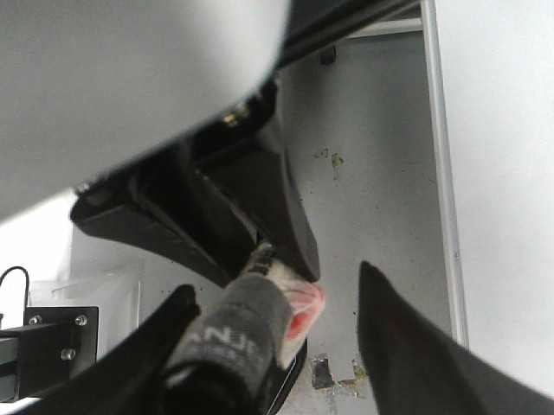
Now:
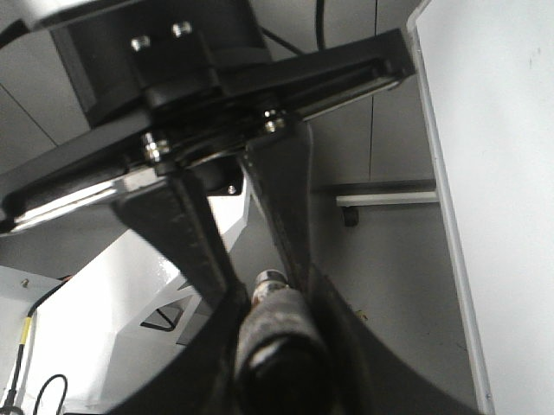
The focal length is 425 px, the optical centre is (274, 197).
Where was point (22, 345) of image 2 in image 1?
out of view
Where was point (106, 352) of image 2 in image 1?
[66, 234]
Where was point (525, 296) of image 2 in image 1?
[507, 156]
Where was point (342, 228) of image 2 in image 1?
[318, 68]
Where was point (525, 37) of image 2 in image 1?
out of view
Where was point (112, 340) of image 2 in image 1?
[70, 222]
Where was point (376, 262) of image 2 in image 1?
[352, 103]
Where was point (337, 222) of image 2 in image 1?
[311, 61]
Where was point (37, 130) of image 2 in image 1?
out of view
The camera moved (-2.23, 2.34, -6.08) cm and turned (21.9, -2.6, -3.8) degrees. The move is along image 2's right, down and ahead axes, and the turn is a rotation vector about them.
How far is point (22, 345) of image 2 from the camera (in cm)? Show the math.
Match in image 1: out of view, so can't triangulate
Depth ≈ 54.7 cm
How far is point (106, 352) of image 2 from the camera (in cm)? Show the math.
Match in image 1: (66, 234)
Lens distortion: small
Without the rotation = (66, 234) rotated by (-21.9, 2.6, 3.8) degrees = (61, 394)
Parallax in x = 61 - 106 = -45 px
Pixels from centre = 61 - 274 = -213 px
Depth = (focal length * move right - pixels from centre * move ahead) / parallax = (425 * (-2.23) - (-213) * (-6.08)) / (-45) = (-947.75 - 1295.04) / (-45) = -2242.79 / (-45) = 49.8 cm
